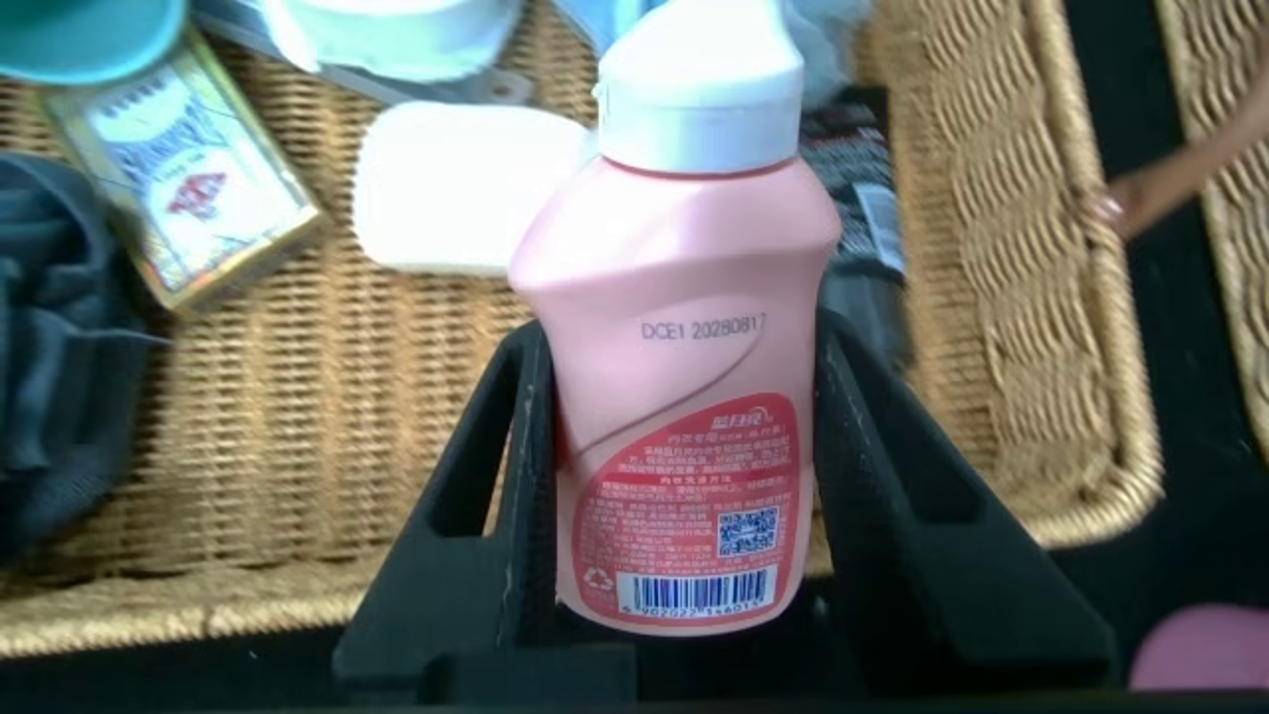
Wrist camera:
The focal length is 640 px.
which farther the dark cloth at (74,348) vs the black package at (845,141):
the black package
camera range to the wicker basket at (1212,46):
276 mm
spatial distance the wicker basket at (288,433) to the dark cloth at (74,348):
67 mm
